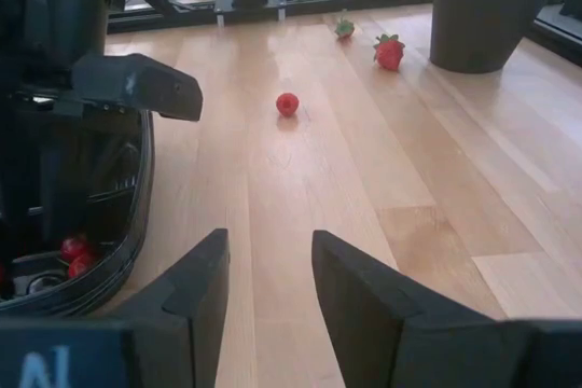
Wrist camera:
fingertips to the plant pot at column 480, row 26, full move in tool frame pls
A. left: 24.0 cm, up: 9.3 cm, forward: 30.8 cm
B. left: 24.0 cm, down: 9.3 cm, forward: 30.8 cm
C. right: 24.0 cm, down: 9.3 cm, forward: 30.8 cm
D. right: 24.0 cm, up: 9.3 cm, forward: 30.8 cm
D

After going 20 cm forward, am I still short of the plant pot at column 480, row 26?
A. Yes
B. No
A

